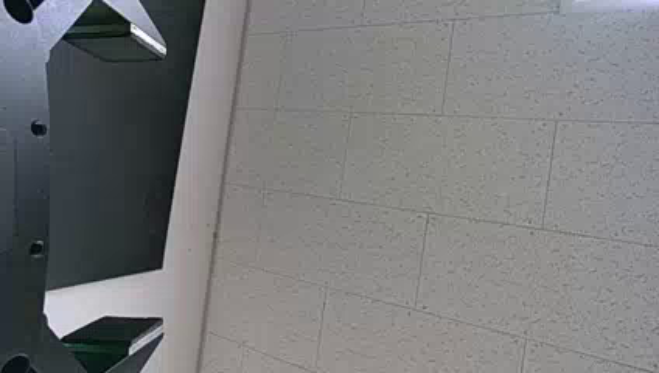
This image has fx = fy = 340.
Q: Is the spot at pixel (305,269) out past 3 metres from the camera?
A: No.
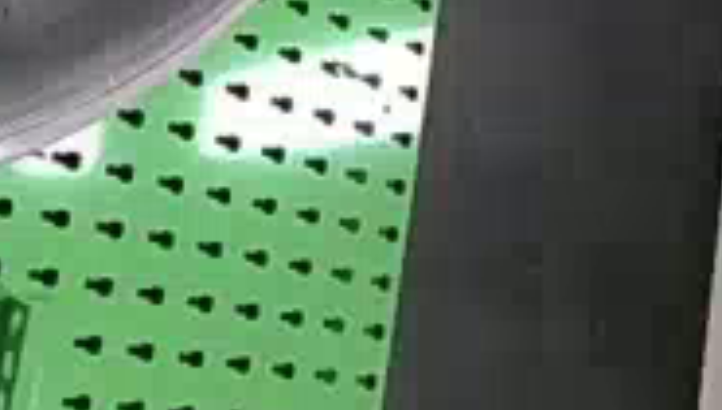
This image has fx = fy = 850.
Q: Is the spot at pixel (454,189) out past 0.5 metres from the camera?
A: Yes.
